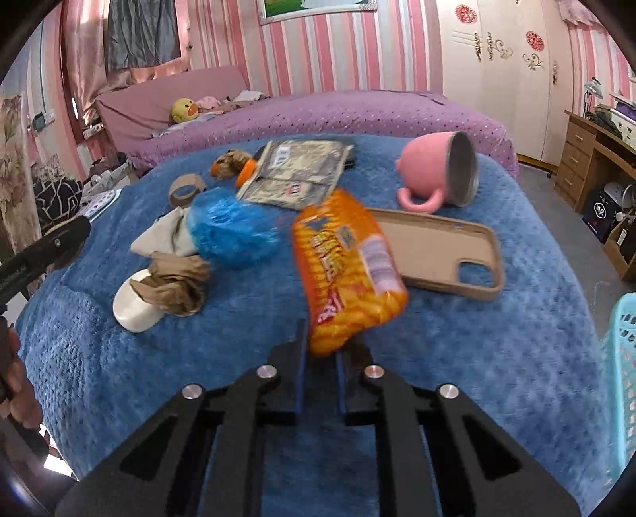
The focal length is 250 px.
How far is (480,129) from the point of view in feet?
2.250

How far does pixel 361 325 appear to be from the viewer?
92 millimetres

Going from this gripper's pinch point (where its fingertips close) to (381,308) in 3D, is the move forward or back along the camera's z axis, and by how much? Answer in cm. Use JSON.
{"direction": "back", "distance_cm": 4.0}

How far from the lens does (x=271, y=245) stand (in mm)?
186

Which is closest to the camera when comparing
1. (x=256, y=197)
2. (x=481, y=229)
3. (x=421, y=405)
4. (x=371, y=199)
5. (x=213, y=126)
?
(x=421, y=405)

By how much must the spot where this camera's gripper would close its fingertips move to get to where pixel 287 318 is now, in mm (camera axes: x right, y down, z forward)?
(-21, -1, 20)

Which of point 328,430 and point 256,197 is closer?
point 328,430

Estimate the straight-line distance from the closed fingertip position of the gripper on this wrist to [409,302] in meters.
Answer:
0.061

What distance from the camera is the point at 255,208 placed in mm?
190

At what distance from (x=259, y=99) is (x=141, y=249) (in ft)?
9.493

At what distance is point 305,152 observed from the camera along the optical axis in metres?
0.267

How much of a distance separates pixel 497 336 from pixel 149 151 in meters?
1.632

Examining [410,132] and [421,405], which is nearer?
[421,405]

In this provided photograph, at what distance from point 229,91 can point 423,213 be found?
2873 millimetres

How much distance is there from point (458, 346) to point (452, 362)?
1.1 cm

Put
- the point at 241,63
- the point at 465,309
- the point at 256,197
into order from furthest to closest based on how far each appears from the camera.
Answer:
the point at 241,63 > the point at 256,197 > the point at 465,309

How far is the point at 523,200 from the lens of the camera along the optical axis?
21.9cm

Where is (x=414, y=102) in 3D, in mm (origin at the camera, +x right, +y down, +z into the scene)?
(500, -825, 1010)

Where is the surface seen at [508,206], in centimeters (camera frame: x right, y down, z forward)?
(20.7, -5.9, 20.4)

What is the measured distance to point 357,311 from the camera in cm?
9.3

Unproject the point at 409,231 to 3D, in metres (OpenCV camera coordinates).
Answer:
(0.075, -0.024, 0.192)

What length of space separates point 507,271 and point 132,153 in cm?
179.8

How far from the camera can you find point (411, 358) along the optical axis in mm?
119

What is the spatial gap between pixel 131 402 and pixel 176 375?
43 millimetres

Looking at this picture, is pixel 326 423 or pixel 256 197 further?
pixel 256 197

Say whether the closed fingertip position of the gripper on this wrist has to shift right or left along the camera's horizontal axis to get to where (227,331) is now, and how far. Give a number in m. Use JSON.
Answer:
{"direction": "left", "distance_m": 0.059}

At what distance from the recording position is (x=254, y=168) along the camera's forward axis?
0.948ft
